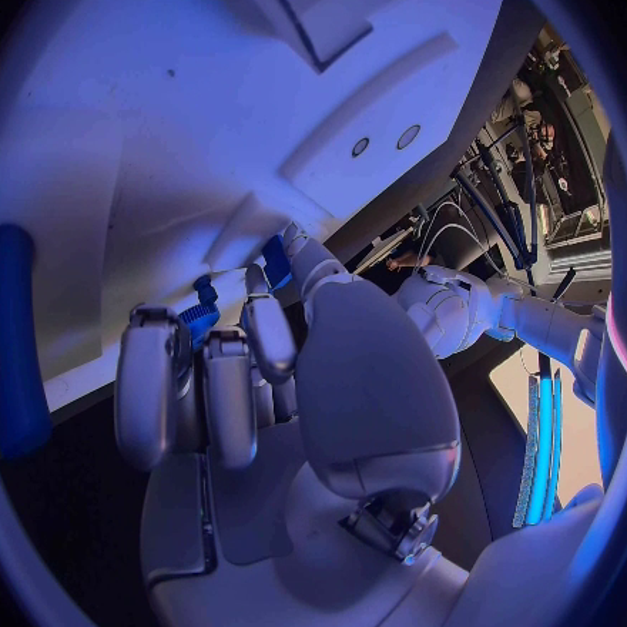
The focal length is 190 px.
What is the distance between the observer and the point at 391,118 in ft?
0.27

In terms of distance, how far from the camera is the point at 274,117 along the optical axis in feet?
0.19

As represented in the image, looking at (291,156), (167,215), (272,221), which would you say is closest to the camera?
(167,215)

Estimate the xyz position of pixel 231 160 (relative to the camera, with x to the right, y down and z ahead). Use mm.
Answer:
(-33, -50, 64)

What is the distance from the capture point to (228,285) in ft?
0.55

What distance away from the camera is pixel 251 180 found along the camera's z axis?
0.08m

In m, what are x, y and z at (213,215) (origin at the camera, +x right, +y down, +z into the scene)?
(-0.050, -0.039, 0.083)

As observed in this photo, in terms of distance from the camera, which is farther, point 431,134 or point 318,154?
point 431,134

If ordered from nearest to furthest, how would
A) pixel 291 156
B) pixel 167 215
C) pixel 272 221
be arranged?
1. pixel 167 215
2. pixel 291 156
3. pixel 272 221

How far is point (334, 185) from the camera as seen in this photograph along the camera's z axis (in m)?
0.12

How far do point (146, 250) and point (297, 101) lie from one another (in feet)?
0.27

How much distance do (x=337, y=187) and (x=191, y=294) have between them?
125 mm

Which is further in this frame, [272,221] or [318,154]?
[272,221]

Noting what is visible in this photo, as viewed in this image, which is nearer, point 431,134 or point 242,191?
point 242,191

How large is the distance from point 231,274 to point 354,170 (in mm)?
115

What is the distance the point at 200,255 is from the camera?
0.10m

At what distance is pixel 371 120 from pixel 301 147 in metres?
0.04

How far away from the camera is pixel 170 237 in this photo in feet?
0.24

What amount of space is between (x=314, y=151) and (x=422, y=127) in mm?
97

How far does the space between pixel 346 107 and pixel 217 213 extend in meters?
0.07

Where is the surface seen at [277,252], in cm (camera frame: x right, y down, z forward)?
(-2.4, -3.3, 12.5)

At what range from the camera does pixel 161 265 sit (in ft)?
0.27

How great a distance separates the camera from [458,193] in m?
1.05
